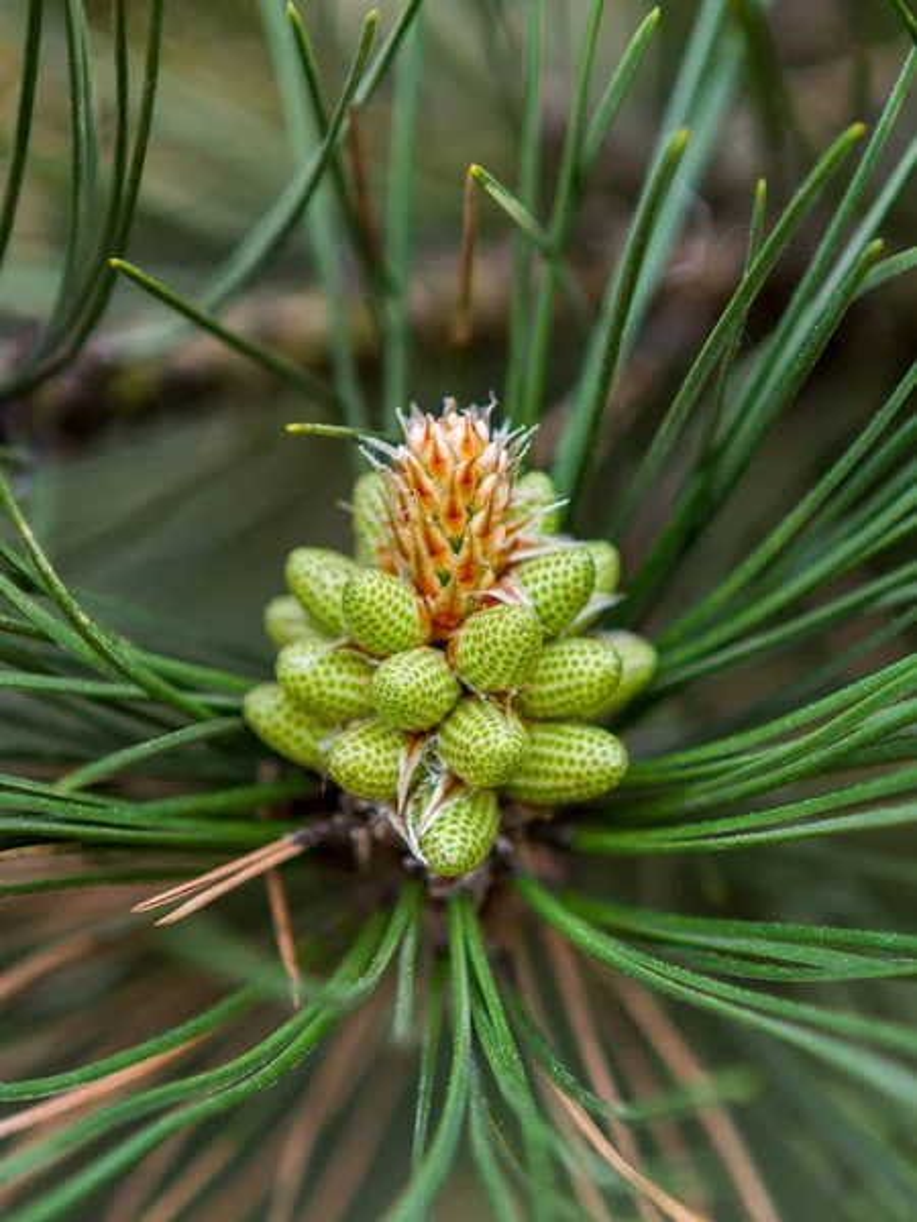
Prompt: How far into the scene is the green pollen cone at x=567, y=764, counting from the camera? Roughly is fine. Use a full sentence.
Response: From where the picture was taken, the green pollen cone at x=567, y=764 is about 18 cm away.

